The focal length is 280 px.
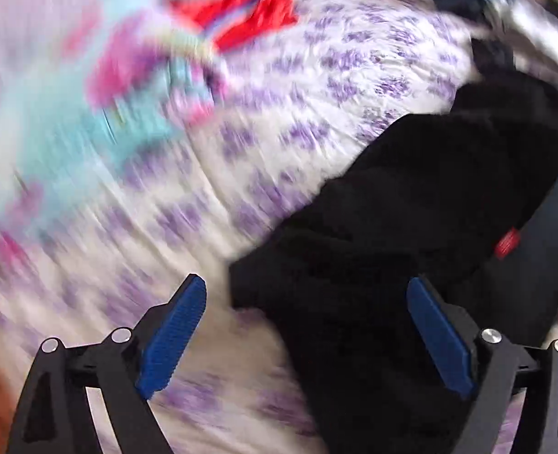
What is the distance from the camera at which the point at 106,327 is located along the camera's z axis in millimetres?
212

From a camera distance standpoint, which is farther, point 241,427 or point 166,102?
point 166,102

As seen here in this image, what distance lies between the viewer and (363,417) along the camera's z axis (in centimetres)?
15.4

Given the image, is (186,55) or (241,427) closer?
(241,427)

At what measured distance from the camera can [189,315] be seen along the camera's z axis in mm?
102

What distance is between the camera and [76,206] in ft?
0.909

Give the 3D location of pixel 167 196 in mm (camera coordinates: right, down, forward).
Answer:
(-114, -30, 270)

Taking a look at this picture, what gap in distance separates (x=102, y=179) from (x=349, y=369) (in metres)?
0.317

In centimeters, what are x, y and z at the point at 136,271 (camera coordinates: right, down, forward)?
(-13.3, 4.3, 23.6)

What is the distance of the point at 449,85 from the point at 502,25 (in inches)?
14.02

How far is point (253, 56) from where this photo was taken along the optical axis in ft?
1.263

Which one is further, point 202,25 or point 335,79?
point 202,25

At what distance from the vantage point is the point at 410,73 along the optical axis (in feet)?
1.096

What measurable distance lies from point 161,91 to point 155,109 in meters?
0.022

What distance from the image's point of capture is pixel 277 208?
248mm

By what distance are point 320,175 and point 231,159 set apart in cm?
9.4

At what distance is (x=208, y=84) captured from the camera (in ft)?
0.980

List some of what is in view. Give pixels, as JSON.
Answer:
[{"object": "pants", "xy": [400, 224]}]
